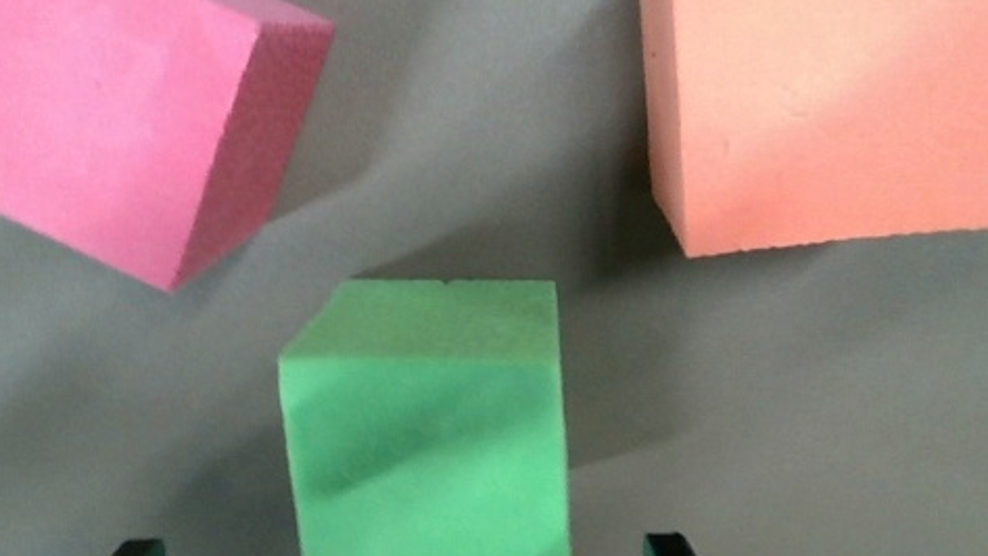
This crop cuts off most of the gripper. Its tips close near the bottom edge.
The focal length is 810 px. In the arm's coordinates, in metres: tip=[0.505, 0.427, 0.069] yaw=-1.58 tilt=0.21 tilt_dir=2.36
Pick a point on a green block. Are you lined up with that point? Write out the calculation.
Green block: at (431, 448)
Going straight down, the gripper lands at: (417, 513)
Gap right in the picture ≈ 0.003 m
Gap up in the picture ≈ 0.015 m
Picture right, in the arm's axes = (cos(yaw), sin(yaw)) = (cos(-1.58), sin(-1.58)) = (-0.009, -1.000)
Picture up, in the arm's axes = (-sin(yaw), cos(yaw)) = (1.000, -0.009)
Move = gap right × picture right + gap up × picture up = 0.003 × (-0.009, -1.000) + 0.015 × (1.000, -0.009) = (0.015, -0.003) m
Target = tip + move = (0.505, 0.427) + (0.015, -0.003) = (0.520, 0.424) m
Length of the move = √(0.015² + (-0.003)²) = 0.015 m
Lined up (within 0.02 m)? 0.015 < 0.02, so yes
